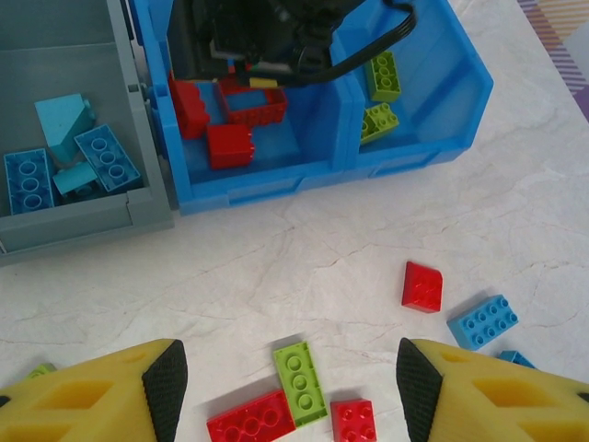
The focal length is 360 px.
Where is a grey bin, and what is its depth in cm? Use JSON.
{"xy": [92, 216], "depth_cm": 27.3}
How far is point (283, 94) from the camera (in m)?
0.38
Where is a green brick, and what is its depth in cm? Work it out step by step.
Location: (299, 391)
Endpoints: (288, 346), (313, 421)
Span in pixels = sqrt((313 - 288)**2 + (421 - 346)**2) = 79 px
Real span ~ 6.4 cm
Depth = focal length * real span / span in pixels = 360 * 6.4 / 79 = 29.2 cm
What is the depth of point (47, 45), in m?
0.37
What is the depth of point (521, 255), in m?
0.41
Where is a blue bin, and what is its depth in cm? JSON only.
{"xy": [276, 189], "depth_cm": 33.4}
